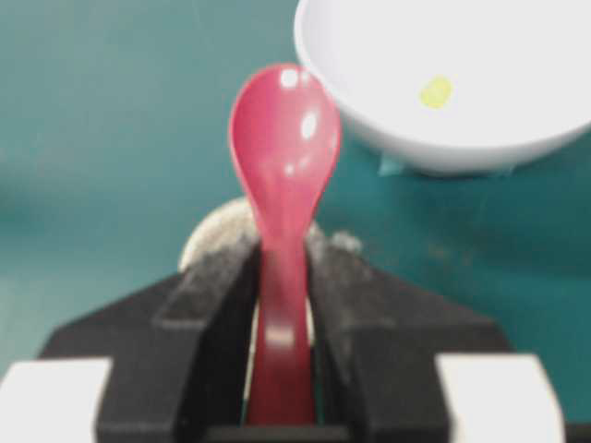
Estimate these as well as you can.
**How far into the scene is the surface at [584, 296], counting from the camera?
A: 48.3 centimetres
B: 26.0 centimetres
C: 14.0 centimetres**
B: 26.0 centimetres

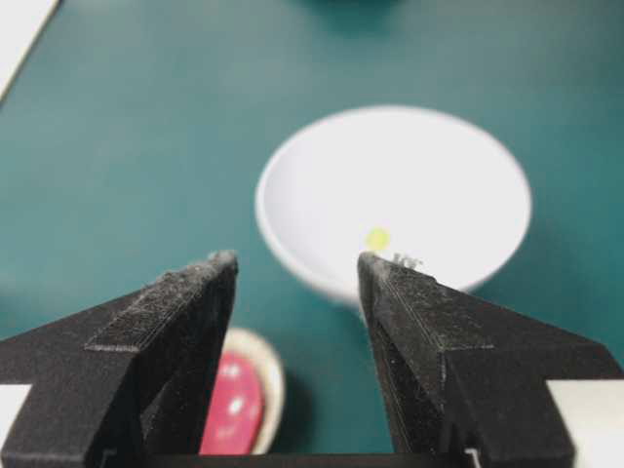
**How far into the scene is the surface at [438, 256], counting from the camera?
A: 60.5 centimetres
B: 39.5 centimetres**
B: 39.5 centimetres

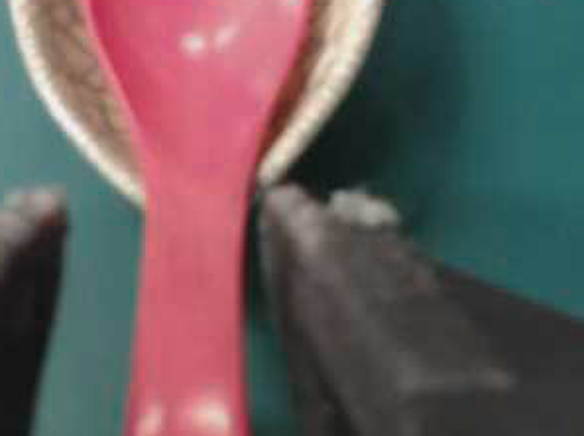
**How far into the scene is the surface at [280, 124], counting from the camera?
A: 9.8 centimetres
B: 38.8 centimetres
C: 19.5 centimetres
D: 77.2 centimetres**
C: 19.5 centimetres

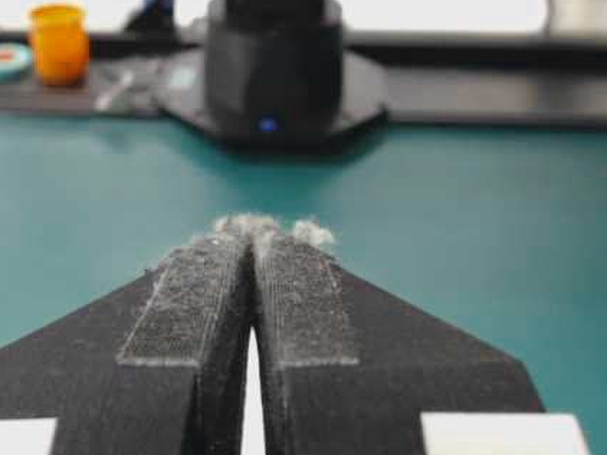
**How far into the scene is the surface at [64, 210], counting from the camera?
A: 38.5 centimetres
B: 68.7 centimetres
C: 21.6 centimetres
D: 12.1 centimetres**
B: 68.7 centimetres

